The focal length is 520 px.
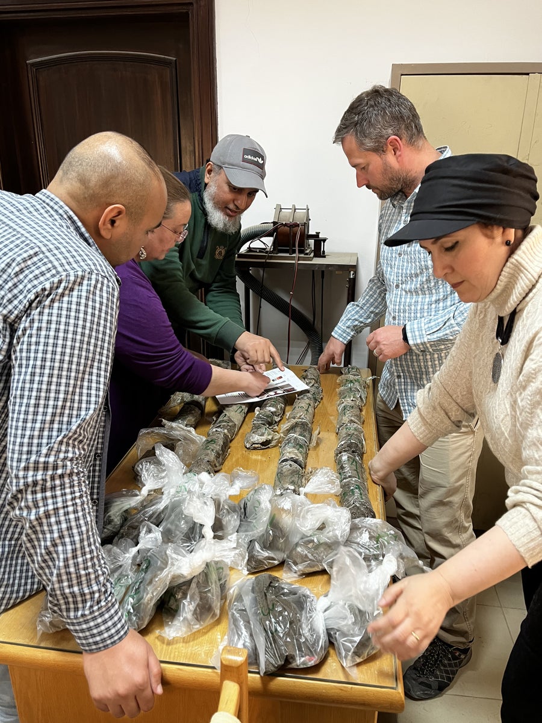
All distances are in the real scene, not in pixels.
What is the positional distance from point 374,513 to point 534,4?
2.52 m

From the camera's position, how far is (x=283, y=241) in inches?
104

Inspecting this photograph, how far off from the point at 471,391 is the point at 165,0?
2.60 metres

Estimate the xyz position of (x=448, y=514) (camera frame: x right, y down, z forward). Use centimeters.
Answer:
(61, 53, 179)

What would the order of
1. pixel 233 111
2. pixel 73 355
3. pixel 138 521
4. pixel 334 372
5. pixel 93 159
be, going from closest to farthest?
pixel 73 355, pixel 93 159, pixel 138 521, pixel 334 372, pixel 233 111

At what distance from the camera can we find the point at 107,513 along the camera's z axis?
1203mm

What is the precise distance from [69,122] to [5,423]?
286cm

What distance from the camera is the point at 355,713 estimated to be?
951 millimetres

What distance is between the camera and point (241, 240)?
102 inches

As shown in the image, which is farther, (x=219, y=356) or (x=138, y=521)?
(x=219, y=356)

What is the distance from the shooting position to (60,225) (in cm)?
89

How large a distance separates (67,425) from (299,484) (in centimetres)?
73

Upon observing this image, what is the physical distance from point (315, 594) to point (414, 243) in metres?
1.19

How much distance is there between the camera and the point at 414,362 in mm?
1848

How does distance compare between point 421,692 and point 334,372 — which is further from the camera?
point 334,372

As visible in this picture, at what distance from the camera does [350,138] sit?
6.03 ft

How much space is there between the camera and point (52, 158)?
322 centimetres

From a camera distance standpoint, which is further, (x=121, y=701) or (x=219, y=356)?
(x=219, y=356)

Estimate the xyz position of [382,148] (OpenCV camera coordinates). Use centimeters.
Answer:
(38, -73, 178)

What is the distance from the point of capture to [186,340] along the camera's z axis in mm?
3133

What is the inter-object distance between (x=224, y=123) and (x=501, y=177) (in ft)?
7.37

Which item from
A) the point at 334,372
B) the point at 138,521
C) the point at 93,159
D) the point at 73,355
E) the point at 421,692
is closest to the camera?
the point at 73,355

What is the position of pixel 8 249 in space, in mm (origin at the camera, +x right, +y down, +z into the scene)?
(-409, -175, 810)
